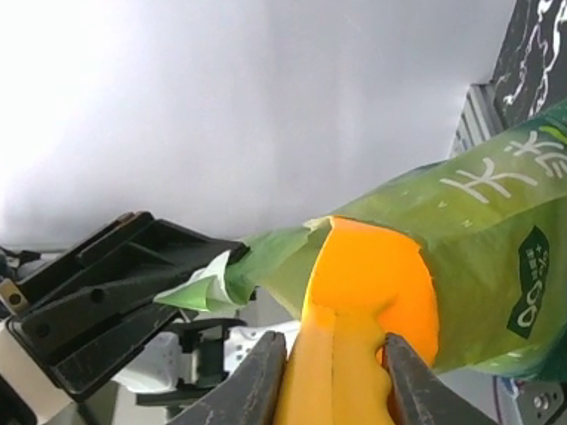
the yellow-orange scoop at pixel 350,396 depth from viewpoint: 10.0 centimetres
farther target (point 459,168, point 91,172): point 91,172
point 151,289 depth estimate: 32.4 centimetres
point 51,351 distance to camera: 31.8 centimetres
estimated depth of point 219,406: 9.3 centimetres
point 151,289–the yellow-orange scoop at pixel 350,396 distance: 23.9 centimetres
point 390,385 camera range: 10.8 centimetres
point 342,171 distance from viewpoint: 81.8 centimetres
